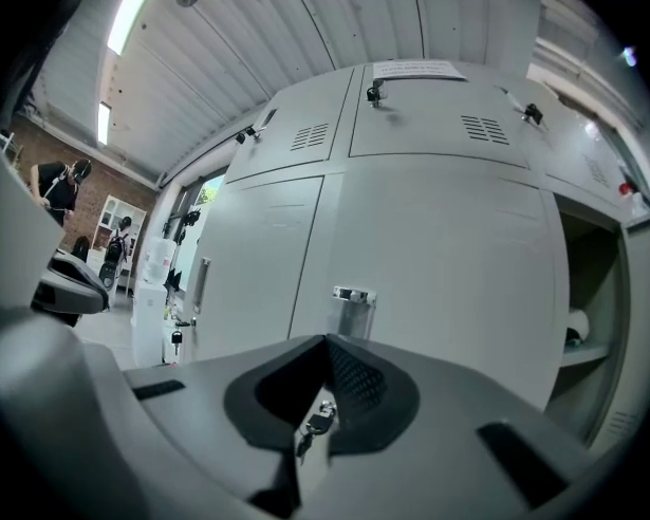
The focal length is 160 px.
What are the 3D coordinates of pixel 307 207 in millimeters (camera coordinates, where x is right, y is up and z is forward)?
(-24, 70, 205)

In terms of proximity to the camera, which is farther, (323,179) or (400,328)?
(323,179)

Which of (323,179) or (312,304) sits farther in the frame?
(323,179)

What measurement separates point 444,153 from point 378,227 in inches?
5.39

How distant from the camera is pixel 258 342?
187 millimetres

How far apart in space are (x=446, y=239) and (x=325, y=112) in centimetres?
32.3

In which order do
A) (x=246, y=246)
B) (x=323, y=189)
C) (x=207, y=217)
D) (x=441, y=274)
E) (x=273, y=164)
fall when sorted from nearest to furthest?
1. (x=441, y=274)
2. (x=323, y=189)
3. (x=246, y=246)
4. (x=273, y=164)
5. (x=207, y=217)

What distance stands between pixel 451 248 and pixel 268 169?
0.998ft

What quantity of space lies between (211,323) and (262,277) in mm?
141

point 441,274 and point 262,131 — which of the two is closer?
point 441,274

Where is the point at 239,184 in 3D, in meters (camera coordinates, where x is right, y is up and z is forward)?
(-0.178, 0.157, 0.289)

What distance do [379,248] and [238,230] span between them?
0.746 feet

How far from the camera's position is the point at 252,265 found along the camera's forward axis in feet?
0.718

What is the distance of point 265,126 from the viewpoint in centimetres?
32.4

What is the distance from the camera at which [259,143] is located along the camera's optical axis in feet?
1.013

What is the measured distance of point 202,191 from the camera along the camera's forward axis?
2.126 m

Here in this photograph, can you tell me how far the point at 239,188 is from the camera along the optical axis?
0.933 feet

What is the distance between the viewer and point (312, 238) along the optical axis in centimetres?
19.0

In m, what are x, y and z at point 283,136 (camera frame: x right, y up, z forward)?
(-0.086, 0.255, 0.275)

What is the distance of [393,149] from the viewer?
0.177 metres

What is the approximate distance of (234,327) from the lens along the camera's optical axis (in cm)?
20.9

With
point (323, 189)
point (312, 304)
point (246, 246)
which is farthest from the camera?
point (246, 246)

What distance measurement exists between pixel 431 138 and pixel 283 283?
10.87 inches
